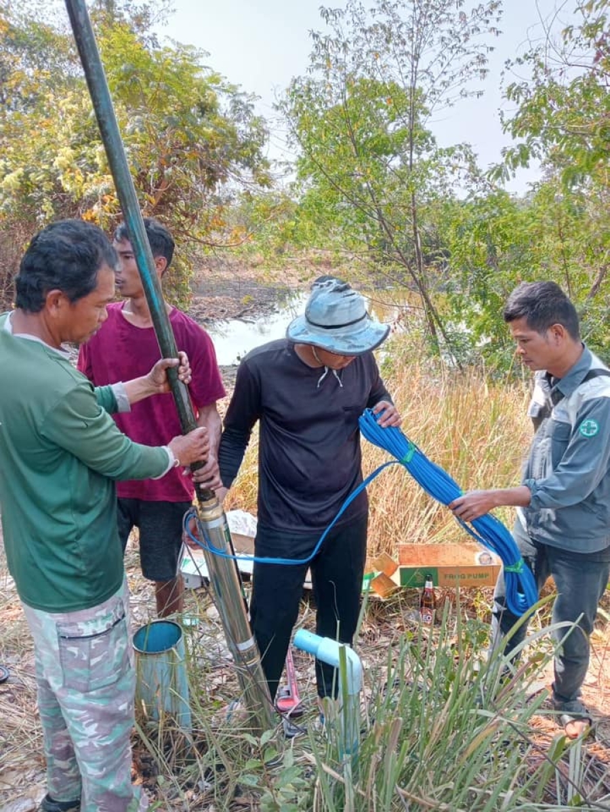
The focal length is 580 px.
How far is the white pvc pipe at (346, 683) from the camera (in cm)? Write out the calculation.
Edge pixels: (302, 628), (355, 755)
Actual size ≈ 35.3 cm
Apparent size = √((355 − 302)² + (755 − 628)²) = 138 px
Distance from the camera = focal length × actual size / apparent size = 580 × 35.3 / 138 = 148.4 cm
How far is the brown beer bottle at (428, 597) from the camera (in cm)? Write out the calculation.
Edge pixels: (430, 575), (426, 624)
Actual size ≈ 26.3 cm
Apparent size = √((430 − 426)² + (624 − 575)²) = 49 px
Distance from the camera = focal length × actual size / apparent size = 580 × 26.3 / 49 = 311.3 cm
